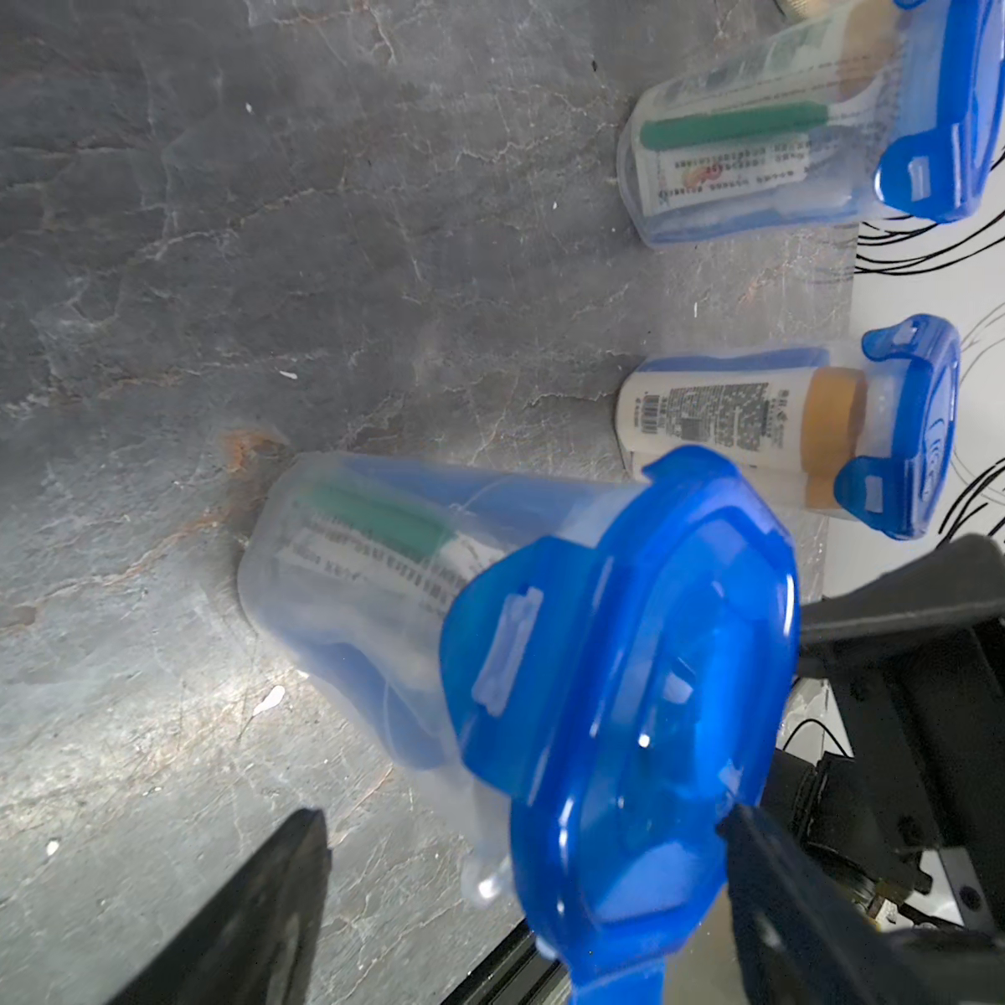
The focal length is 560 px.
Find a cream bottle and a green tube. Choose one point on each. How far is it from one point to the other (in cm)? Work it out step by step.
Cream bottle: pixel (724, 419), depth: about 27.1 cm
Green tube: pixel (733, 129), depth: about 24.5 cm
Gap across the image: about 11.5 cm
Depth gap = 27.1 - 24.5 = 2.6 cm
Distance = sqrt(gap across the image^2 + depth gap^2) = sqrt(11.5^2 + 2.6^2) = 11.8 cm
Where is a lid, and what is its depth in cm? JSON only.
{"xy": [620, 696], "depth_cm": 8.6}
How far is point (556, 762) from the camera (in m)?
0.081
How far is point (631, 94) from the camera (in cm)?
29.0
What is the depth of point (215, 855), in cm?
19.0
